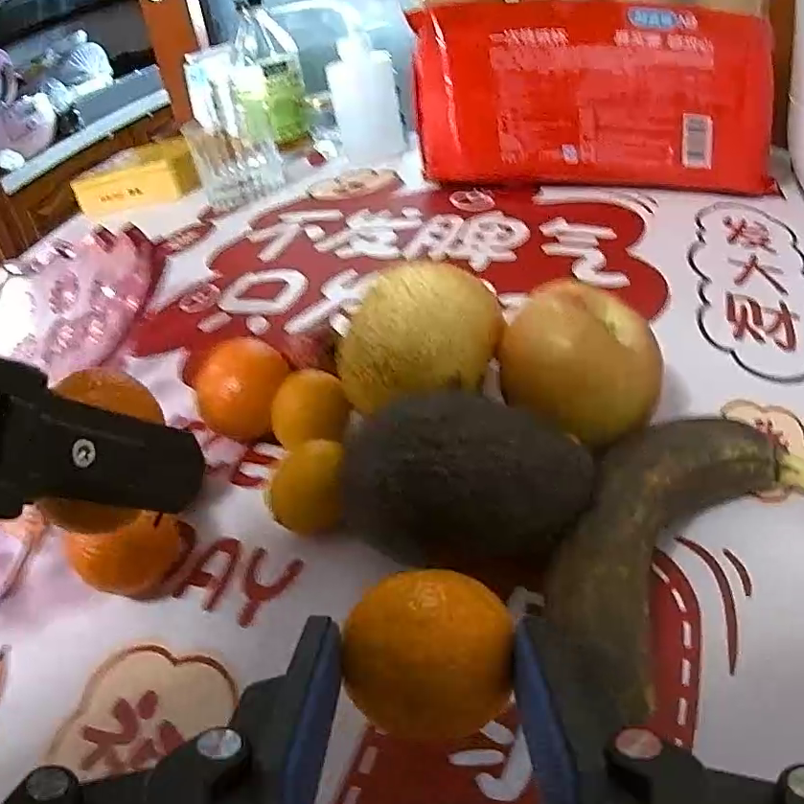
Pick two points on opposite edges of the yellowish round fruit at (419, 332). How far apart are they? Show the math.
Actual span ~ 6.3 cm
Opposite edges: (338, 351), (501, 313)
Span in the image = sqrt((501 - 338)**2 + (351 - 313)**2) = 167 px
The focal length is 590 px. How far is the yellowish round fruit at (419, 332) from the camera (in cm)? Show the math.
Depth = focal length * actual span / span in the image = 590 * 6.3 / 167 = 22.3 cm
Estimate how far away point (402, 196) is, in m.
0.436
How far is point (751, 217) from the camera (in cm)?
36.5
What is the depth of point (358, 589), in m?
0.204
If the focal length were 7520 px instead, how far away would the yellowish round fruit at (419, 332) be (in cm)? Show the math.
Depth = focal length * actual span / span in the image = 7520 * 6.3 / 167 = 283.7 cm
